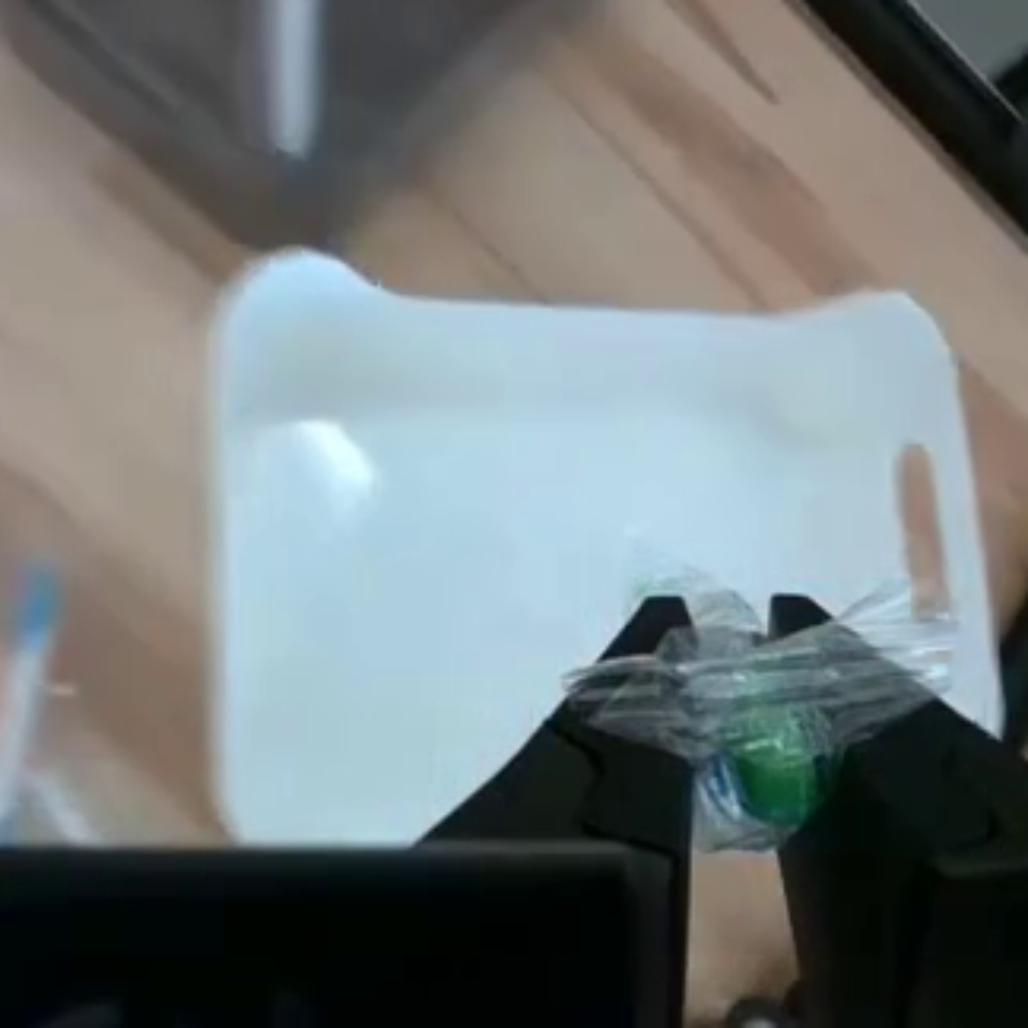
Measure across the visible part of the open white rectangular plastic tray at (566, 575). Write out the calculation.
True size ~ 26.2 cm
Edge pixels: (214, 547), (981, 547)
Size in pixels = 981 - 214 = 767 px
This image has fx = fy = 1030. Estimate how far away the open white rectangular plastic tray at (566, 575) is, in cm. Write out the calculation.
Distance from the camera = focal length * true size / size in pixels = 1030 * 26.2 / 767 = 35.2 cm
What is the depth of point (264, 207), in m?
0.32
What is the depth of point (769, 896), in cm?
32.5
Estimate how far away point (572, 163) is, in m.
0.36
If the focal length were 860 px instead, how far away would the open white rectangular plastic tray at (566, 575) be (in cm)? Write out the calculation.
Distance from the camera = focal length * true size / size in pixels = 860 * 26.2 / 767 = 29.4 cm
